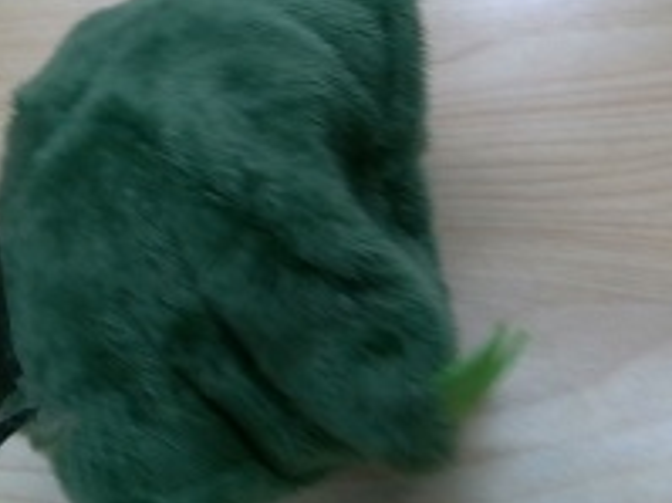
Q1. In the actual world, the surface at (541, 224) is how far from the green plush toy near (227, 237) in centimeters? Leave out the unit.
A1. 10.9

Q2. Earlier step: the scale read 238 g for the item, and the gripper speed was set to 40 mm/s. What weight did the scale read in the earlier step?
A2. 238 g

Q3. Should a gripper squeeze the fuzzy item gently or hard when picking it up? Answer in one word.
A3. Gently

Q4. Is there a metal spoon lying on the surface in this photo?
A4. No, there is no metal spoon in view.

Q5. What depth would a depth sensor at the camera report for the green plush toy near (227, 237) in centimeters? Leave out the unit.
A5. 13.1

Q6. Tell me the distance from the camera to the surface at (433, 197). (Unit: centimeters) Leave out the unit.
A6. 21.7

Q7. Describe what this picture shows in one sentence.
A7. A fuzzy dark green plush item sits on a pale wood-grain surface, with a bright green pointed piece sticking out at its lower right.

